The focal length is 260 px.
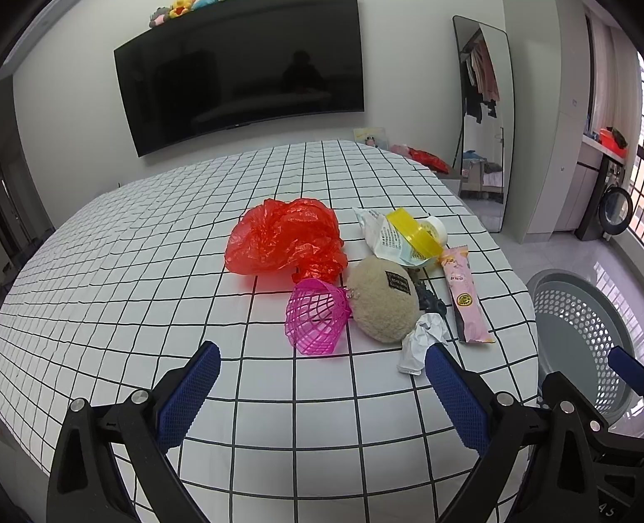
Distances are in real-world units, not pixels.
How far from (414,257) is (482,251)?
12.8cm

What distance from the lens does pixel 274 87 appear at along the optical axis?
3.618ft

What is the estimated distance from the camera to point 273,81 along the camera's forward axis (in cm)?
108.1

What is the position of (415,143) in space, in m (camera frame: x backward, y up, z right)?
(-1.382, 0.729, 0.571)

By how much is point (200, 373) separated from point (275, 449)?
0.108 metres

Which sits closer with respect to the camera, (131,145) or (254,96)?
(254,96)

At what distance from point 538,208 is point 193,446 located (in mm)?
1904

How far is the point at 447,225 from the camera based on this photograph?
328 millimetres

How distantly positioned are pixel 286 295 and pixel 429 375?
0.179m

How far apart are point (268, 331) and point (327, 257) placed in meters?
0.090

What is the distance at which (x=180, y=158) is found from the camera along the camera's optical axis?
1.341 metres

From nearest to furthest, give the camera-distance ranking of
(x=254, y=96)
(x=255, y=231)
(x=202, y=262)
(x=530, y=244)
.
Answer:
(x=255, y=231) → (x=202, y=262) → (x=254, y=96) → (x=530, y=244)

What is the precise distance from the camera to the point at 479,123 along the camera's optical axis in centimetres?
113.4

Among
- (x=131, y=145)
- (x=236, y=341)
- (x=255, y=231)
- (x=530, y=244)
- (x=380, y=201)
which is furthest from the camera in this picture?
(x=530, y=244)

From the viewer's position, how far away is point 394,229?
24.4cm

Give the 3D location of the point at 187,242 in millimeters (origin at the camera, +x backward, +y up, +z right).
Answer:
(-350, 31, -204)

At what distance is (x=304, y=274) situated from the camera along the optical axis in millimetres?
246

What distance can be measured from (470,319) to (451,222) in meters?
0.192

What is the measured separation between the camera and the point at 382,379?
0.181 meters

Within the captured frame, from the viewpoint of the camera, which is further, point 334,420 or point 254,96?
point 254,96

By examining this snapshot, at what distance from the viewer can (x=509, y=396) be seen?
59 mm

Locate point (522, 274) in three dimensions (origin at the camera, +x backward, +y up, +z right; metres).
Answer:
(-1.184, -0.063, 1.201)

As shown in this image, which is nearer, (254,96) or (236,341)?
(236,341)
